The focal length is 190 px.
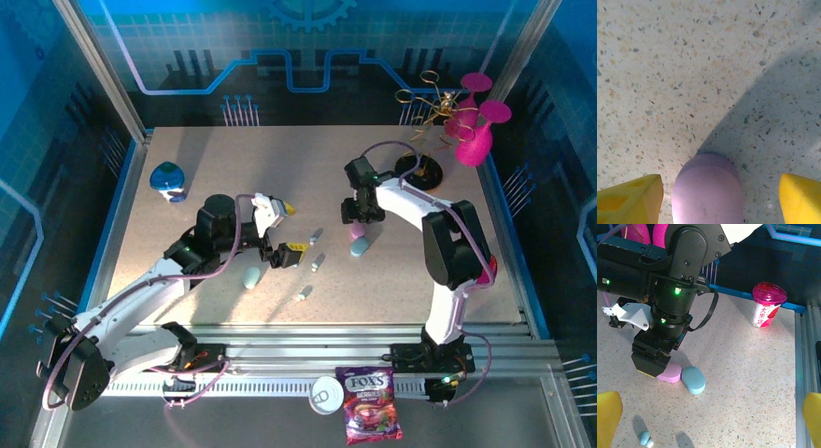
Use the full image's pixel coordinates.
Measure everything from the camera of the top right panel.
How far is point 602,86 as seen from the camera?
0.407 feet

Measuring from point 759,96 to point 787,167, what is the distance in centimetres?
5.2

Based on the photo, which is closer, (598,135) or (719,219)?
(719,219)

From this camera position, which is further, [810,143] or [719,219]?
[810,143]

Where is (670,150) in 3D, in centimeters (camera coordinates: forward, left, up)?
(12.8, 2.5, -2.6)

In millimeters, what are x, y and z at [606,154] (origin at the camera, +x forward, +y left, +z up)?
(132, 69, -28)

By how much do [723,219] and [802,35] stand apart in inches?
4.47

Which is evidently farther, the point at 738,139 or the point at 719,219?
the point at 738,139

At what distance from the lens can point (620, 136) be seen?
0.423ft

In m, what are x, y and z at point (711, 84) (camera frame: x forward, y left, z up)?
(0.120, -0.002, 0.017)

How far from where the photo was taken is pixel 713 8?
11.2cm

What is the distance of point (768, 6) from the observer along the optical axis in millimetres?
110

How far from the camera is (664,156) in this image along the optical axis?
129 millimetres

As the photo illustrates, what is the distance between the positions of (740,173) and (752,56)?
0.076 metres

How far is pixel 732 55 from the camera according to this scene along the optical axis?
0.116 meters

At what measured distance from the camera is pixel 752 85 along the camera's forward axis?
118mm

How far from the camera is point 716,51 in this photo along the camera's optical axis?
0.381 ft

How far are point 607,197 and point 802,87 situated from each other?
116mm

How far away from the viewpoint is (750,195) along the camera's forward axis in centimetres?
13.0

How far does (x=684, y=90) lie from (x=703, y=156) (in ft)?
0.140

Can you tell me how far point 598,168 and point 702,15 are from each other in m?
0.122
